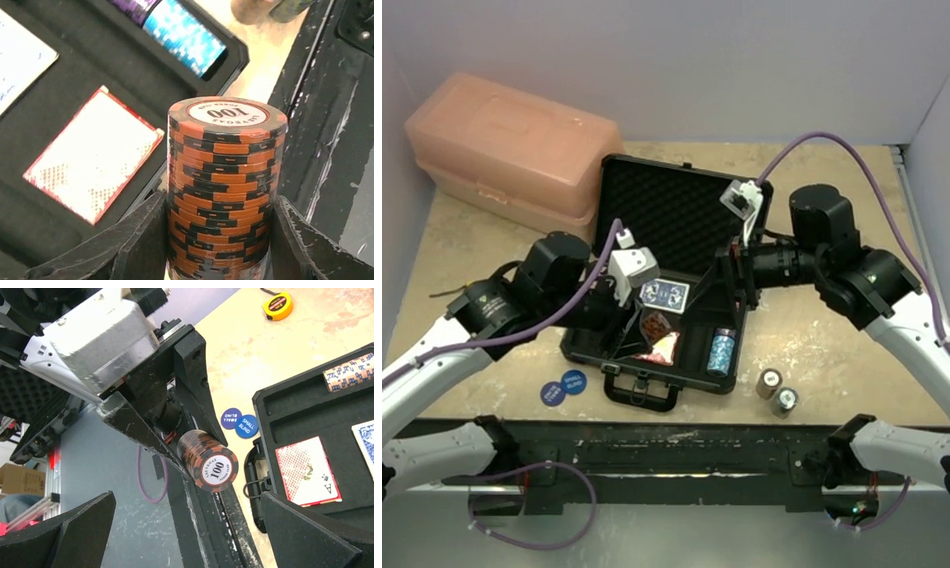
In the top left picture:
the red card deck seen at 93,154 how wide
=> 91 millimetres.
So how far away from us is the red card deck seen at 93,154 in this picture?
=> 288 millimetres.
